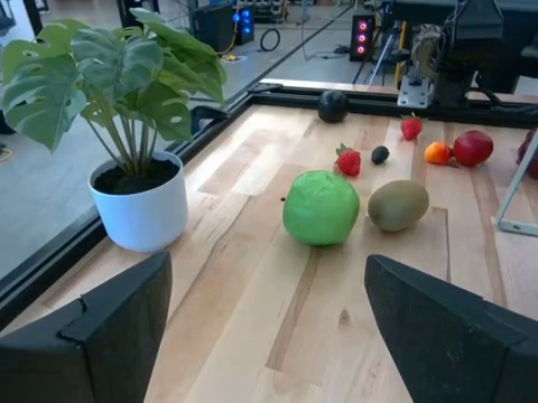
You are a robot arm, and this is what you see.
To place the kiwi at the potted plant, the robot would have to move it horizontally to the left in the image.
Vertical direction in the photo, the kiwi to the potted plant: up.
